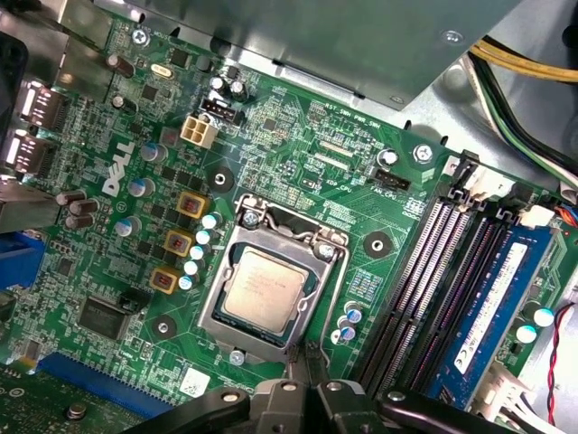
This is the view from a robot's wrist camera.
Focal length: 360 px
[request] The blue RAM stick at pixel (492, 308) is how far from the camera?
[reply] 13.3 cm
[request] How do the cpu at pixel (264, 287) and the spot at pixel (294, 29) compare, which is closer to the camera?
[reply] The spot at pixel (294, 29)
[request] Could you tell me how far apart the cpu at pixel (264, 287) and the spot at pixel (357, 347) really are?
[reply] 5.0 cm
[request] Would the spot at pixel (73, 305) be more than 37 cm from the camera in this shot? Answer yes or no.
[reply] No
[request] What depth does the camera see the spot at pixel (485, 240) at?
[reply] 14.7 cm
